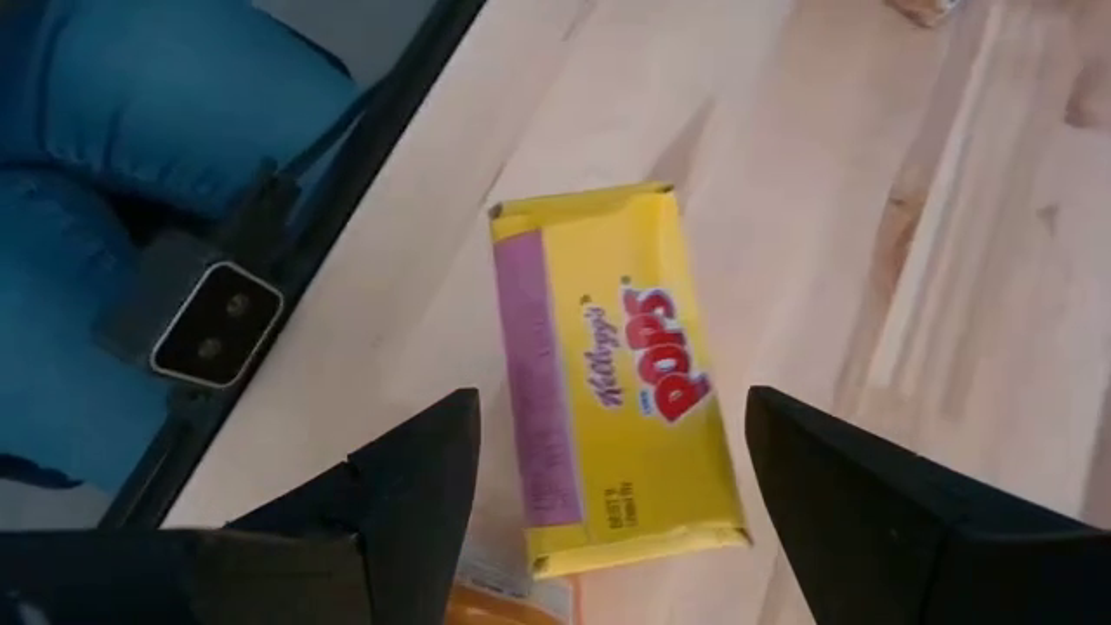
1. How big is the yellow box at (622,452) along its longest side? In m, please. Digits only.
0.068
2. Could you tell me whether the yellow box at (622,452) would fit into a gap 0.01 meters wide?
no
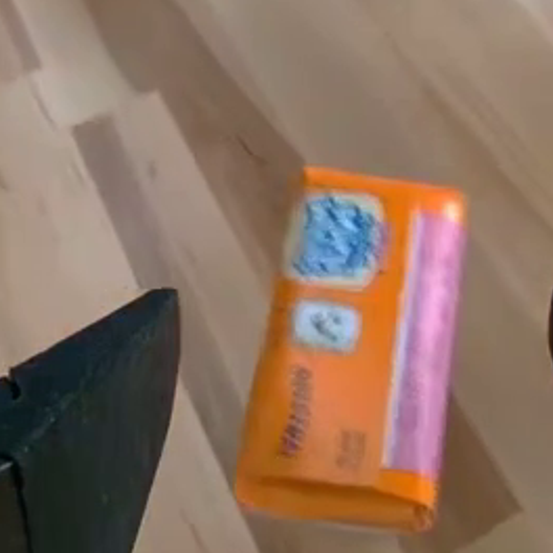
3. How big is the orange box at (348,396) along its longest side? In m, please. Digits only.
0.072
